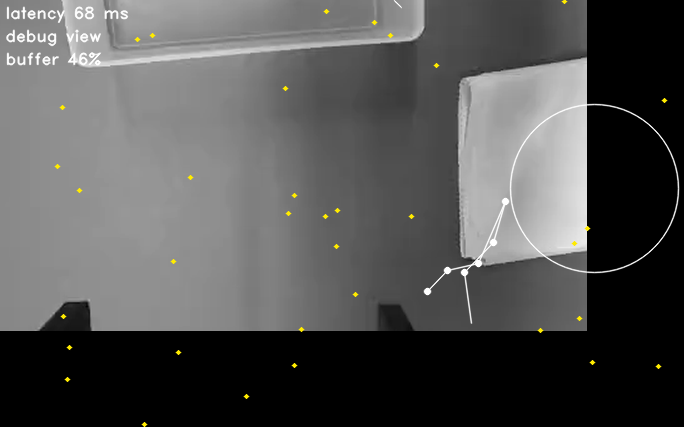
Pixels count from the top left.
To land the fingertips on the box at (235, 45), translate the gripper 0.02 meters to the left, 0.12 meters up and 0.35 meters forward.
